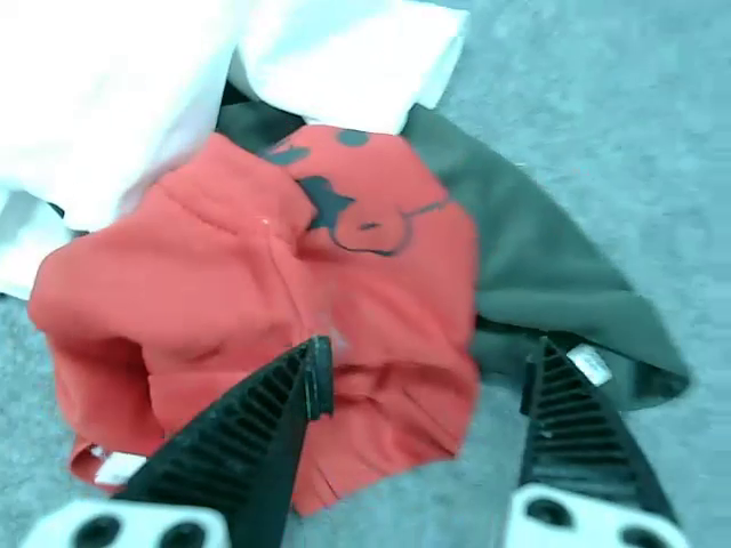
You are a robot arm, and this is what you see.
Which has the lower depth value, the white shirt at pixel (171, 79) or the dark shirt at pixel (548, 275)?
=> The white shirt is the nearer one.
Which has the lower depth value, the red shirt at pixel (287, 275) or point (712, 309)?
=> The red shirt at pixel (287, 275) is the nearer one.
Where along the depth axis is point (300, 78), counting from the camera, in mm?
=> I'd say 235mm.
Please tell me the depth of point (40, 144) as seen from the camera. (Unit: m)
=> Roughly 0.194m from the viewpoint.
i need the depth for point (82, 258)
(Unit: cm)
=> Maybe 18.4cm.
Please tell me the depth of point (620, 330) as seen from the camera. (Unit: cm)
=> The depth is 23.2cm.
